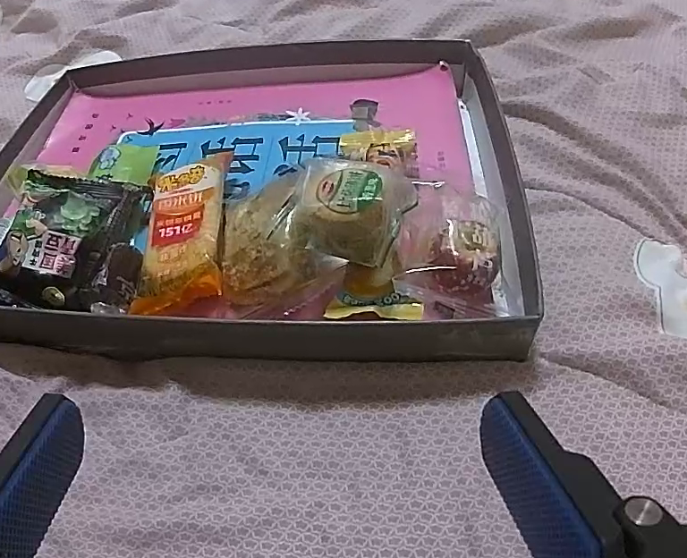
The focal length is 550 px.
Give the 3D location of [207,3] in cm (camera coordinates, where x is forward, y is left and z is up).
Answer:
(45.7, 12.4, 25.8)

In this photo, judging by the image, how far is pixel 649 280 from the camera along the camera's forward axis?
236mm

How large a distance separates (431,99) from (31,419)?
30.2cm

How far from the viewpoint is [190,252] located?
23.3cm

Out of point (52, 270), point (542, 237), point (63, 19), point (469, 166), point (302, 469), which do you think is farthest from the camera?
point (63, 19)

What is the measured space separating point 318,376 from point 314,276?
0.04 meters

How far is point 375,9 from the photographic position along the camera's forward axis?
16.03 inches

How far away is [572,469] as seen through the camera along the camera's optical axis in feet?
0.29

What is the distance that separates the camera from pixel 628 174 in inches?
11.13

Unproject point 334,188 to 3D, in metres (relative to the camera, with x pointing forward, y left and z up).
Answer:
(0.214, 0.003, 0.036)

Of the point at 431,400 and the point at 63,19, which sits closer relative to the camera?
the point at 431,400

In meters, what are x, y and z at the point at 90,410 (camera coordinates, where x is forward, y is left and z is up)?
(0.214, 0.107, -0.059)

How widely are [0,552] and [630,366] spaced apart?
0.21m

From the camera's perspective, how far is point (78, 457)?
106mm

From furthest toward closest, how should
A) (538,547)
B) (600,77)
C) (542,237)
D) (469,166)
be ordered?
1. (600,77)
2. (469,166)
3. (542,237)
4. (538,547)

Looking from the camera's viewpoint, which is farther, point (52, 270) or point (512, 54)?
point (512, 54)

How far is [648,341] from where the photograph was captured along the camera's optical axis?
0.675 ft

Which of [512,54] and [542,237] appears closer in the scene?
[542,237]

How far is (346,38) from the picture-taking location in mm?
385

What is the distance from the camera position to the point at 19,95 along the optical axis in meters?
0.39

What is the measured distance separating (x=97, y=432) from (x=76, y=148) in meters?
0.21

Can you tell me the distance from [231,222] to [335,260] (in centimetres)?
5.6

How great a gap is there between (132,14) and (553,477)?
0.53 metres
